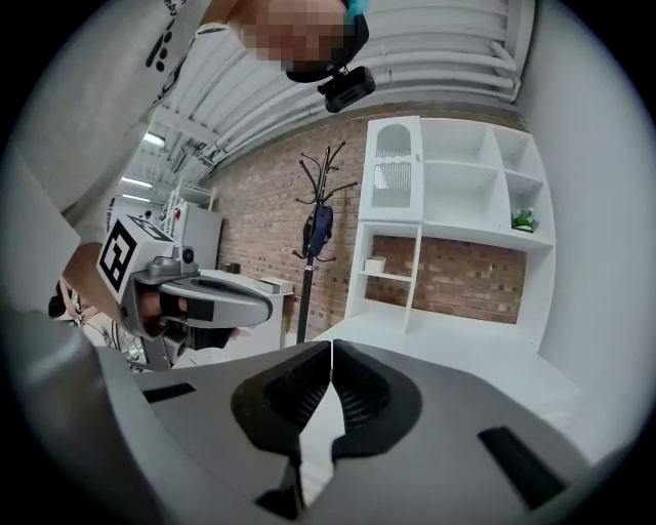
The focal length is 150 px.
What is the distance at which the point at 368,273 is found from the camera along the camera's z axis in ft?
2.414

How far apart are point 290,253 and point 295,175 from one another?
28.98 inches

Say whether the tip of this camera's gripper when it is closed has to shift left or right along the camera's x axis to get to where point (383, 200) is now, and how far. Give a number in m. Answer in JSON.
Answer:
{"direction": "right", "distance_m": 0.257}

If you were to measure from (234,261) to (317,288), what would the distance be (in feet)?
3.685

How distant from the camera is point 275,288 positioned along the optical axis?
117.9 centimetres

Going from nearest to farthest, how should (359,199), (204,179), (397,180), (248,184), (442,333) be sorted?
(442,333) → (397,180) → (359,199) → (248,184) → (204,179)

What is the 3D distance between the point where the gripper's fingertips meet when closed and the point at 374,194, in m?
0.757

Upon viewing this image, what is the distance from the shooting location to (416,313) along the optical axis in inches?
31.50

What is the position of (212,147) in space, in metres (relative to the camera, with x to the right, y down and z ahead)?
(-1.681, -1.634, 1.553)

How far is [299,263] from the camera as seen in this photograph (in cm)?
125.5

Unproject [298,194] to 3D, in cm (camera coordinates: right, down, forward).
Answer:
(-29.2, -60.6, 128.8)

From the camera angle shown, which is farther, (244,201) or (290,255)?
(244,201)

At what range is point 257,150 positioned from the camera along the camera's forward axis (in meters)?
1.573

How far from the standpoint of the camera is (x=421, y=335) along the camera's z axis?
57.4 centimetres

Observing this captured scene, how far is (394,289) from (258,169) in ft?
6.087

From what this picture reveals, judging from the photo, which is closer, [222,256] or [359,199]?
[359,199]

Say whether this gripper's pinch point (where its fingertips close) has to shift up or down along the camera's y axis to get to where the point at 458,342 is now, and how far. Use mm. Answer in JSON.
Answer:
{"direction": "down", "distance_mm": 271}

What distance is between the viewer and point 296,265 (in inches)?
49.88

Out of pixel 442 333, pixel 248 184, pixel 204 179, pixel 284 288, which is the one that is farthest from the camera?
pixel 204 179

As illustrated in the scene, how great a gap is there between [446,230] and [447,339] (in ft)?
1.741

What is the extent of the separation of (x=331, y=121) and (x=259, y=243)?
1410 mm

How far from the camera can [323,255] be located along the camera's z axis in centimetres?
117.1

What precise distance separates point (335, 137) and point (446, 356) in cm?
167.4

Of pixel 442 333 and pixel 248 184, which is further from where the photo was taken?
pixel 248 184

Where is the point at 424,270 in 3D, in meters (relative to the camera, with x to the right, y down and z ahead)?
(0.583, 0.047, 0.883)

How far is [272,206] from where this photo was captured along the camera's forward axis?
140.8 centimetres

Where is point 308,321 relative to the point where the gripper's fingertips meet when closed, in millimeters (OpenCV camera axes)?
(-186, 427, 1102)
